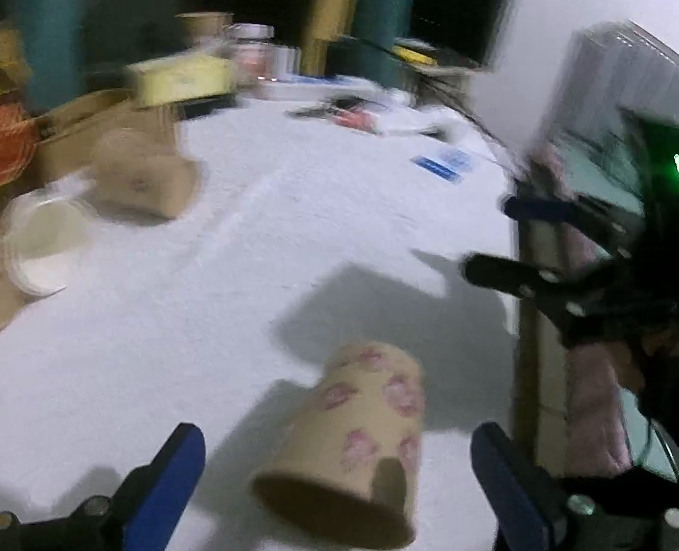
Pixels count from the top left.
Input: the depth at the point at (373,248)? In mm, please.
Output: Its depth is about 315 mm.
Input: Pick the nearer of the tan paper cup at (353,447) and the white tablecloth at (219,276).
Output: The tan paper cup, by the look of it.
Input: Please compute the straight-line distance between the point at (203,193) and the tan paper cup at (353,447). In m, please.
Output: They're about 0.291 m apart.
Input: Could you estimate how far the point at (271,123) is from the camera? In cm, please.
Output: 48.1 cm, roughly.
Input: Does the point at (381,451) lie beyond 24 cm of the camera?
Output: nope
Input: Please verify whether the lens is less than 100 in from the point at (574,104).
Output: yep
